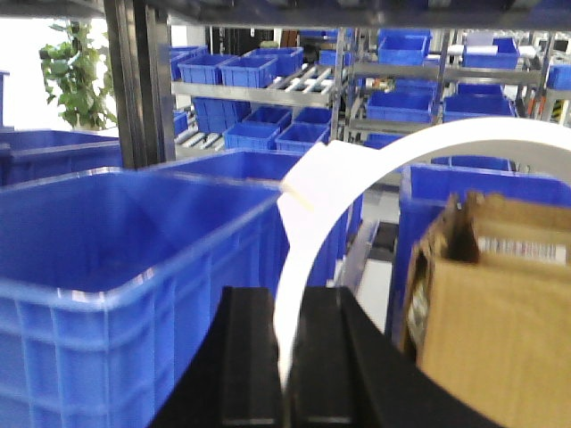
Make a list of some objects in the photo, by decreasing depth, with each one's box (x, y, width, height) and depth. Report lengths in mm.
blue plastic crate: [385, 164, 186, 179], 1043 mm
large blue plastic bin: [0, 130, 122, 55], 825 mm
blue plastic crate: [0, 171, 279, 257], 669 mm
cardboard box: [402, 195, 169, 233], 321 mm

